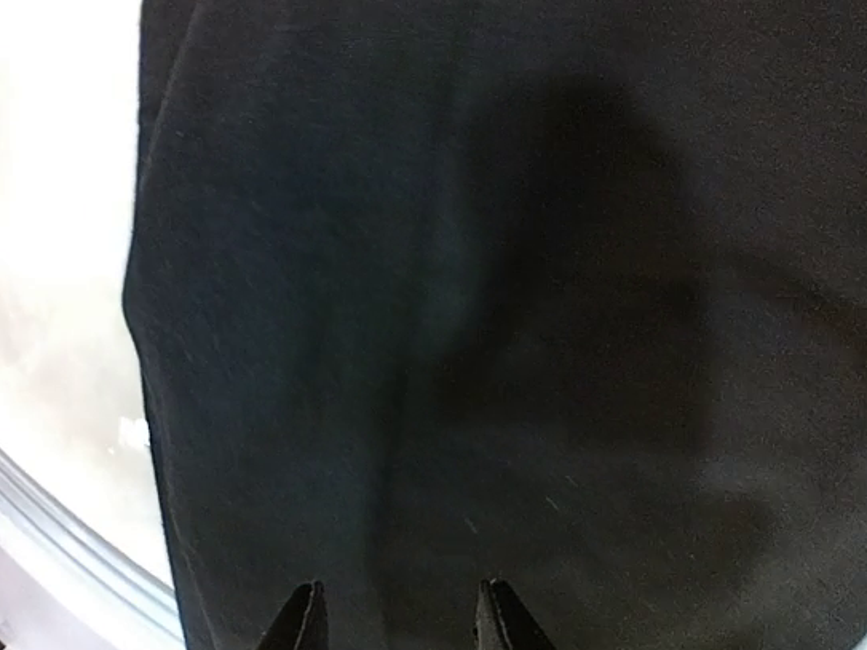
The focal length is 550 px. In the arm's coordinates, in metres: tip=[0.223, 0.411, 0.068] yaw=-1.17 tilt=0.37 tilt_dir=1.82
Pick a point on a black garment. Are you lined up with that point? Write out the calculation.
Black garment: pixel (514, 280)
Going straight down, the gripper lands at: (467, 467)
Offset right in the picture ≈ 0.010 m
Offset up in the picture ≈ 0.051 m
Picture right, in the arm's axes = (cos(yaw), sin(yaw)) = (cos(-1.17), sin(-1.17)) = (0.390, -0.921)
Picture up, in the arm's axes = (-sin(yaw), cos(yaw)) = (0.921, 0.390)
Move = offset right × picture right + offset up × picture up = 0.010 × (0.390, -0.921) + 0.051 × (0.921, 0.390) = (0.051, 0.011) m
Goal = tip + move = (0.223, 0.411) + (0.051, 0.011) = (0.274, 0.422) m
Distance to move = √(0.051² + 0.011²) = 0.052 m
Lined up (within 0.02 m)? 0.052 ≥ 0.02, so no
